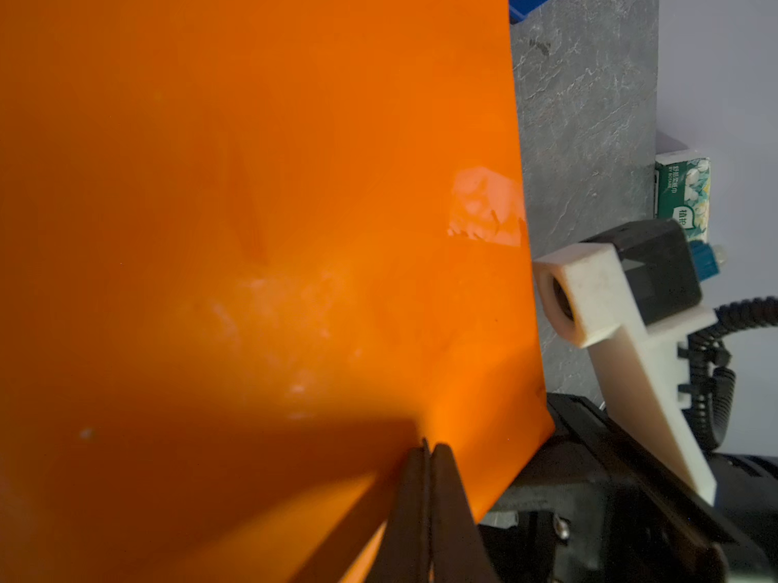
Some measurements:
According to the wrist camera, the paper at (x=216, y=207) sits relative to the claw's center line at 71 mm up.
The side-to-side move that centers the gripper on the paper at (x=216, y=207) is 33 mm left.
